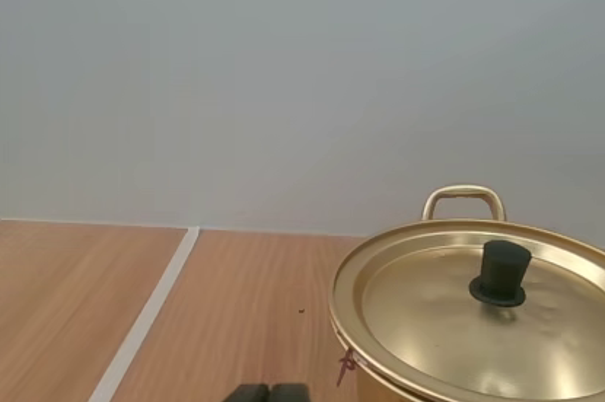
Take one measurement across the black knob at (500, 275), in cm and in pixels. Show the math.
Real span ≈ 3.1 cm
Opposite edges: (494, 303), (509, 242)
Span in pixels = √((509 − 494)² + (303 − 242)²) = 63 px
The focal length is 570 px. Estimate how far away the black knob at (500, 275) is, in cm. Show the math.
Depth = focal length × real span ÷ span in pixels = 570 × 3.1 ÷ 63 = 28.0 cm
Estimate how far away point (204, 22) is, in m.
0.407
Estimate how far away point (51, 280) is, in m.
0.416
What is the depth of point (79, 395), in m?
0.316
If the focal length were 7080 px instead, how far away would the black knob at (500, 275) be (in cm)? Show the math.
Depth = focal length × real span ÷ span in pixels = 7080 × 3.1 ÷ 63 = 348.4 cm
